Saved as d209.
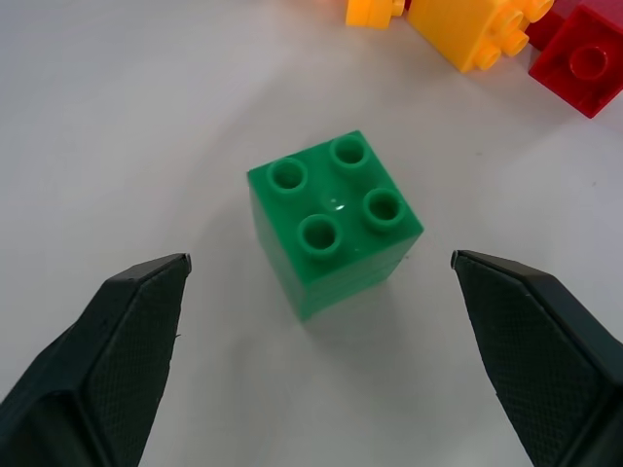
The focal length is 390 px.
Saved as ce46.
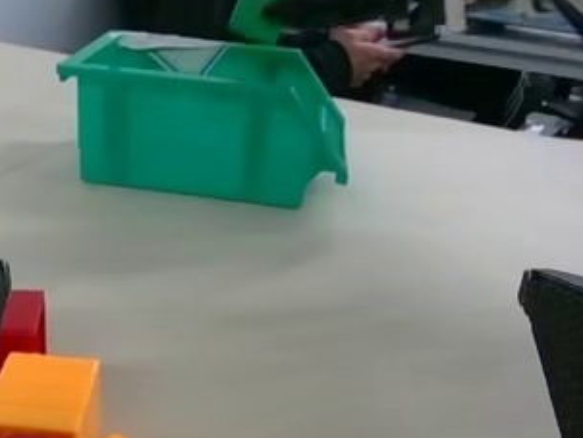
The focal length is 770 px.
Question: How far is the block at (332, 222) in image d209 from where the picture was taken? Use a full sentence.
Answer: The block at (332, 222) in image d209 has a depth from the camera of 9.2 centimetres.

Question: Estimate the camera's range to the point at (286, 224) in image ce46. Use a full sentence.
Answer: As far as I can tell, the point at (286, 224) in image ce46 is 43.0 centimetres from the camera.

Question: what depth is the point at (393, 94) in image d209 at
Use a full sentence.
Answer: The point at (393, 94) in image d209 appears at a camera distance of 15.3 centimetres.

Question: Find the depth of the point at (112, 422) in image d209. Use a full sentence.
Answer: The point at (112, 422) in image d209 lies at roughly 6.1 centimetres from the camera.

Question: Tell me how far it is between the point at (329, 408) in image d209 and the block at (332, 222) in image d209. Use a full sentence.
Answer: Measured point to point, the point at (329, 408) in image d209 and the block at (332, 222) in image d209 are 5.5 centimetres apart.

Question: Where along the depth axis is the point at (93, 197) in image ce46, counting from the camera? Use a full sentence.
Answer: The z-distance from the camera to the point at (93, 197) in image ce46 is 44.0 centimetres.

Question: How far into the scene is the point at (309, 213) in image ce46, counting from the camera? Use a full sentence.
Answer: Seen from the camera, the point at (309, 213) in image ce46 lies at a depth of 44.7 centimetres.

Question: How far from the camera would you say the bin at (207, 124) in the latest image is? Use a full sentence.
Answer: From the lens, the bin at (207, 124) in the latest image is about 44.1 centimetres away.

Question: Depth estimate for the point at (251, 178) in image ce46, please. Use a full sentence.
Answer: The image puts the point at (251, 178) in image ce46 at a depth of 45.2 centimetres.

